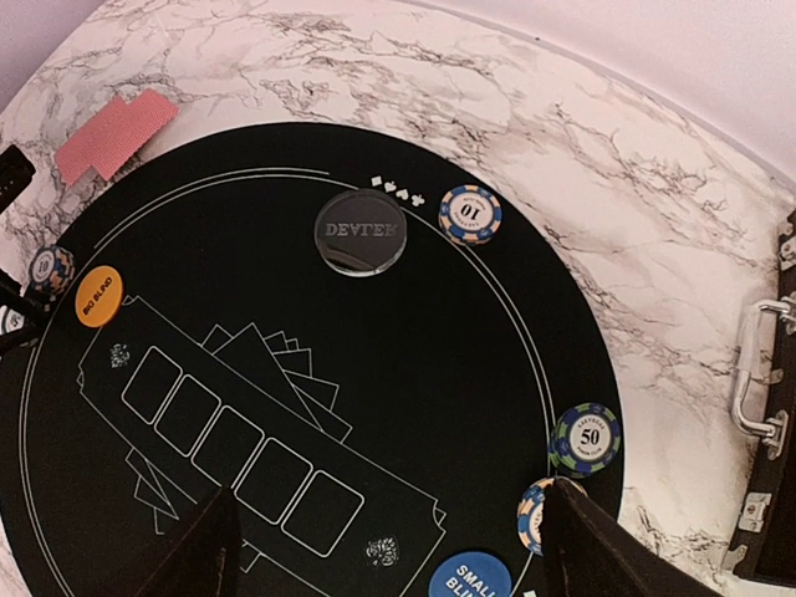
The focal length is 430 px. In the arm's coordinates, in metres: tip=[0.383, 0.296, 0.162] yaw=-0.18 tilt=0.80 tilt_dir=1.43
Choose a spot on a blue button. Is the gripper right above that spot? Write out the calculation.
Blue button: pixel (470, 572)
Spot straight below the gripper: (401, 473)
Error right in the picture ≈ 0.039 m
Error up in the picture ≈ -0.062 m
Picture right, in the arm's axes = (cos(yaw), sin(yaw)) = (cos(-0.18), sin(-0.18)) = (0.984, -0.179)
Picture up, in the arm's axes = (-sin(yaw), cos(yaw)) = (0.179, 0.984)
Move = error right * picture right + error up * picture up = 0.039 * (0.984, -0.179) + (-0.062) * (0.179, 0.984) = (0.027, -0.068) m
New position = tip + move = (0.383, 0.296) + (0.027, -0.068) = (0.410, 0.228) m
Length of the move = sqrt(0.027^2 + (-0.068)^2) = 0.073 m
Lined up (within 0.02 m)? 0.073 >= 0.02, so no
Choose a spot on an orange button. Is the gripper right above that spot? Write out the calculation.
Orange button: pixel (101, 292)
Spot straight below the gripper: (401, 473)
Error right in the picture ≈ -0.222 m
Error up in the picture ≈ 0.116 m
Picture right, in the arm's axes = (cos(yaw), sin(yaw)) = (cos(-0.18), sin(-0.18)) = (0.984, -0.179)
Picture up, in the arm's axes = (-sin(yaw), cos(yaw)) = (0.179, 0.984)
Move = error right * picture right + error up * picture up = -0.222 * (0.984, -0.179) + 0.116 * (0.179, 0.984) = (-0.198, 0.154) m
New position = tip + move = (0.383, 0.296) + (-0.198, 0.154) = (0.185, 0.450) m
Length of the move = sqrt((-0.198)^2 + 0.154^2) = 0.251 m
Lined up (within 0.02 m)? 0.251 >= 0.02, so no
